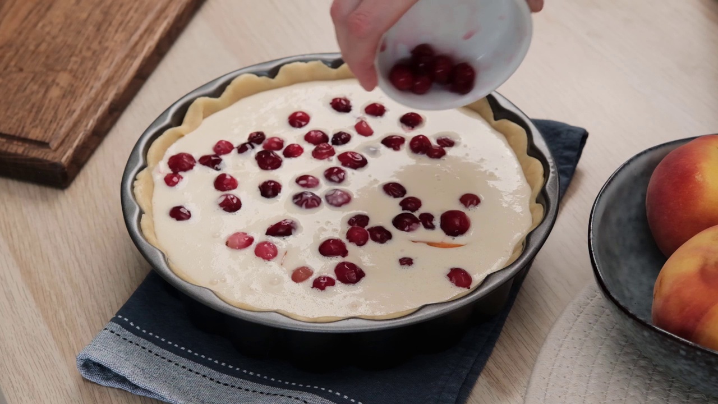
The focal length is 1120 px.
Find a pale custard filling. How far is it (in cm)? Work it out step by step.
Position in the image: (384, 165)
Edge pixels: (154, 211), (530, 200)
Size in pixels = sqrt((530 - 154)^2 + (211 - 200)^2) = 376 px
True size ≈ 23.4 cm
Depth = focal length * true size / size in pixels = 1120 * 23.4 / 376 = 69.7 cm
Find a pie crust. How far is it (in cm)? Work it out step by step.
Position in the image: (314, 76)
Edge pixels: (148, 150), (541, 168)
Size in pixels = sqrt((541 - 148)^2 + (168 - 150)^2) = 393 px
True size ≈ 26.2 cm
Depth = focal length * true size / size in pixels = 1120 * 26.2 / 393 = 74.7 cm
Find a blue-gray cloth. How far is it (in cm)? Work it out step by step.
Position in the image: (243, 379)
Edge pixels: (88, 379), (515, 296)
Size in pixels = sqrt((515 - 88)^2 + (379 - 296)^2) = 435 px
True size ≈ 24.7 cm
Depth = focal length * true size / size in pixels = 1120 * 24.7 / 435 = 63.6 cm
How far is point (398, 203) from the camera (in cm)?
69.9
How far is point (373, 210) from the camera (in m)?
0.70
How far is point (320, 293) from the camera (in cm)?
64.6
